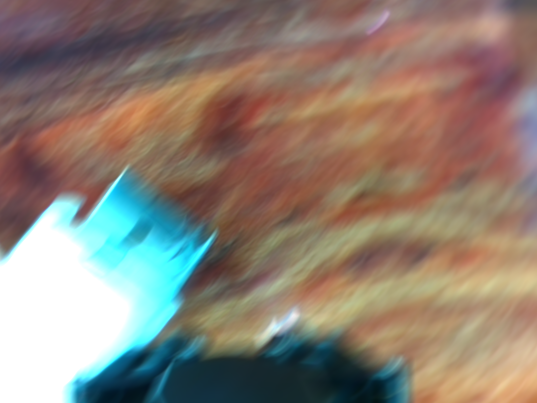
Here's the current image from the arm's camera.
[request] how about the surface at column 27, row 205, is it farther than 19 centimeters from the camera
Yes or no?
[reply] Yes.
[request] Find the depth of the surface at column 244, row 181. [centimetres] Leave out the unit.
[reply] 44.0
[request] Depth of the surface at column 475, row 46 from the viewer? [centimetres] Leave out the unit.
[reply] 44.8
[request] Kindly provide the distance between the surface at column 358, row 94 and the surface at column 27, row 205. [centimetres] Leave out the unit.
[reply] 30.3
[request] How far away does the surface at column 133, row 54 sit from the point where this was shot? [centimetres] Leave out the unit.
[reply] 43.3
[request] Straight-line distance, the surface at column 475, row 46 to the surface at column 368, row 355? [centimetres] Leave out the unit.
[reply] 28.3
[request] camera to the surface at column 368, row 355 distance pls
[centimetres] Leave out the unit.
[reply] 45.0
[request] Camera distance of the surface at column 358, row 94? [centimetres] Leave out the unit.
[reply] 44.4
